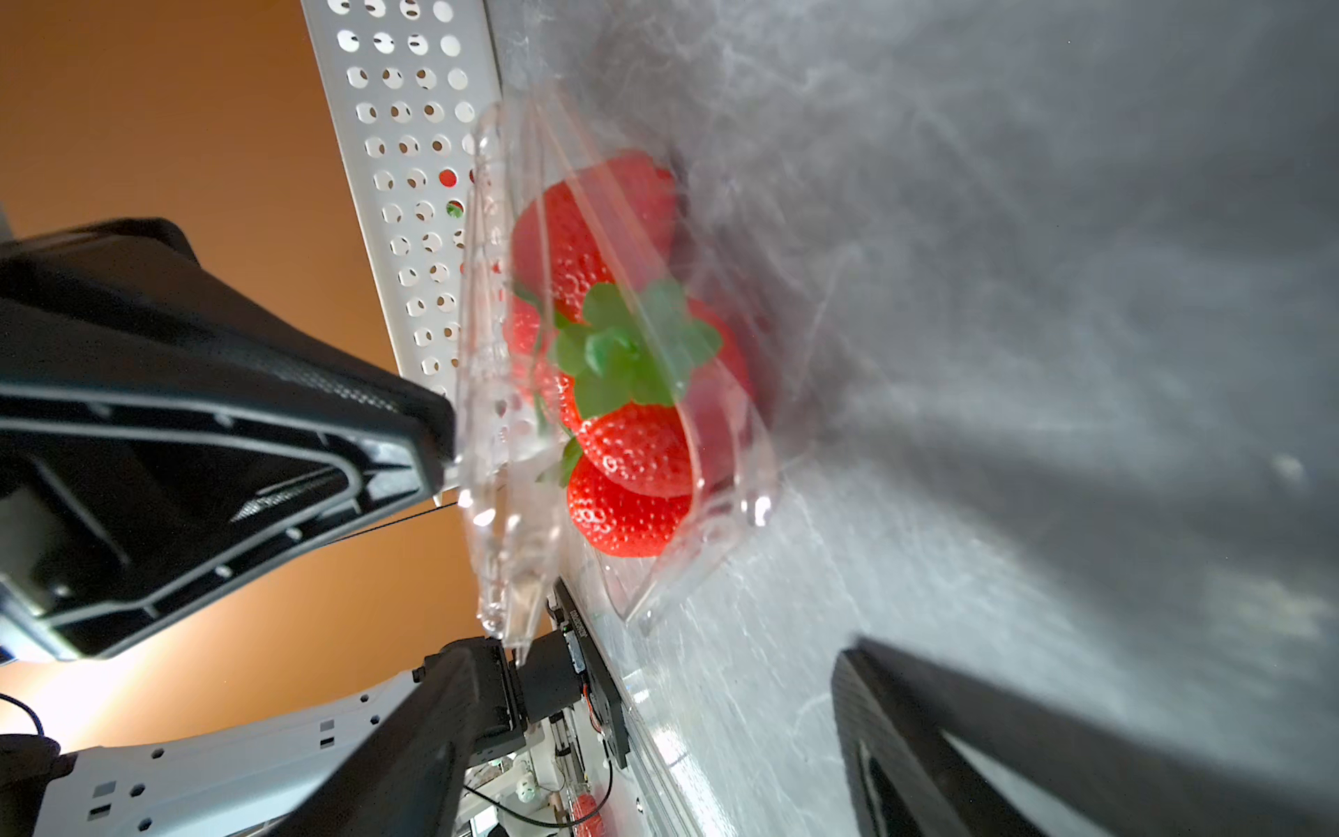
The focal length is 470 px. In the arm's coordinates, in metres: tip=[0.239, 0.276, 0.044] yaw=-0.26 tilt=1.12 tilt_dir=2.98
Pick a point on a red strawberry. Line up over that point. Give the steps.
Red strawberry: at (625, 521)
Spot straight below the gripper: (797, 607)
Offset right in the image ≈ -0.024 m
Offset up in the image ≈ 0.017 m
Image right, in the arm's axes = (cos(yaw), sin(yaw)) = (cos(-0.26), sin(-0.26)) = (0.966, -0.257)
Image up, in the arm's axes = (-sin(yaw), cos(yaw)) = (0.257, 0.966)
Move = offset right · image right + offset up · image up = -0.024 · (0.966, -0.257) + 0.017 · (0.257, 0.966) = (-0.019, 0.023) m
New position = tip + move = (0.239, 0.276) + (-0.019, 0.023) = (0.220, 0.299) m
Distance to move = √((-0.019)² + 0.023²) = 0.030 m
Lined up before the move (within 0.02 m)? 0.030 ≥ 0.02, so no
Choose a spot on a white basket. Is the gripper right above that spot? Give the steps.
White basket: at (406, 62)
Spot straight below the gripper: (797, 607)
Offset right in the image ≈ -0.258 m
Offset up in the image ≈ 0.108 m
Image right, in the arm's axes = (cos(yaw), sin(yaw)) = (cos(-0.26), sin(-0.26)) = (0.966, -0.257)
Image up, in the arm's axes = (-sin(yaw), cos(yaw)) = (0.257, 0.966)
Move = offset right · image right + offset up · image up = -0.258 · (0.966, -0.257) + 0.108 · (0.257, 0.966) = (-0.221, 0.171) m
New position = tip + move = (0.239, 0.276) + (-0.221, 0.171) = (0.018, 0.447) m
Distance to move = √((-0.221)² + 0.171²) = 0.279 m
Lined up (within 0.02 m)? 0.279 ≥ 0.02, so no
